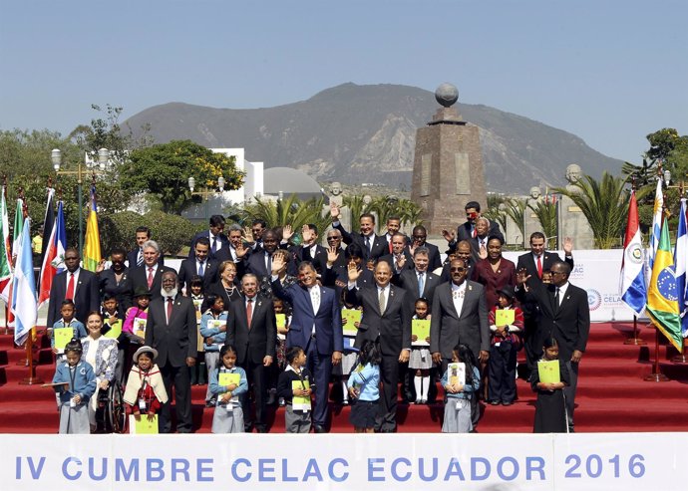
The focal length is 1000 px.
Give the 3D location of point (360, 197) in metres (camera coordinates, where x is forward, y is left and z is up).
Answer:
(31.61, -0.52, 1.51)

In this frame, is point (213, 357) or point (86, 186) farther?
point (86, 186)

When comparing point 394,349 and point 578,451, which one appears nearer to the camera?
point 578,451

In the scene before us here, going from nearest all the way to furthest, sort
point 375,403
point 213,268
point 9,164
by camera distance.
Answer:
point 375,403 → point 213,268 → point 9,164

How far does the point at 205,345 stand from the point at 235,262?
1.47 meters

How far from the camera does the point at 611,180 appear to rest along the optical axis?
22.5 metres

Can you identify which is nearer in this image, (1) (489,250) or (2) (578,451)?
(2) (578,451)

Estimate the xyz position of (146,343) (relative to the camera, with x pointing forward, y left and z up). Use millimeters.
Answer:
(10750, 2117, -1045)

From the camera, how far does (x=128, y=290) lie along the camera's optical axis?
38.5 feet

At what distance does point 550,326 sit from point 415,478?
329 cm

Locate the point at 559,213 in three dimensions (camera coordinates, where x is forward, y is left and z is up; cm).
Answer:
(2506, -538, 80)

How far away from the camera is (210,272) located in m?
12.1

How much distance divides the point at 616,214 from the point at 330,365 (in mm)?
13464

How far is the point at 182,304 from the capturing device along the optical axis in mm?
10797

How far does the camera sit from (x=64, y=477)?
8281 millimetres

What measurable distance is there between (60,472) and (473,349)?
437 cm

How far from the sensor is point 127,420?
1055cm

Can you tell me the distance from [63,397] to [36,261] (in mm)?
22144

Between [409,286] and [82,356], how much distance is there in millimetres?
3615

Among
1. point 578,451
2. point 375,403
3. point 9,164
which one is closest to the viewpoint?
point 578,451

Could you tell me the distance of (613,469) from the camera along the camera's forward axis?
8312mm

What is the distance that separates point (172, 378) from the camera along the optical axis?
10844 mm

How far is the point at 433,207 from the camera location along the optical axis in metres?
29.5
